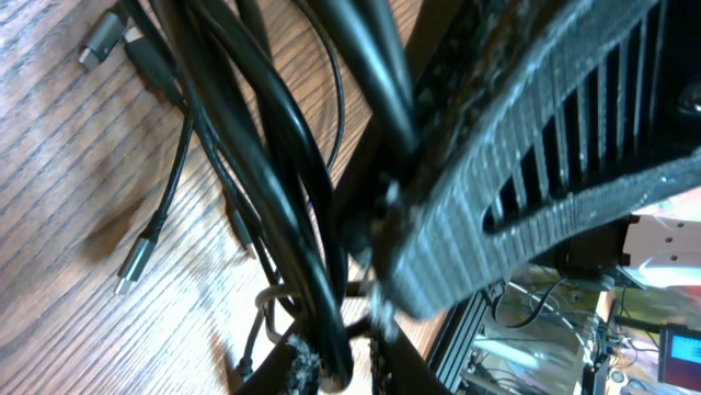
From the camera, how far is the surface at [492, 356] in centimeters? Answer: 151.3 cm
Say how far the surface at [198, 371] is from the surface at [492, 356]. [centimeters] Answer: 157.0 cm
Which of these is closer to the viewer: the surface at [520, 108] or the surface at [82, 72]? Answer: The surface at [520, 108]
Depth to the surface at [198, 371], please. [centimeters] Answer: 22.4 cm
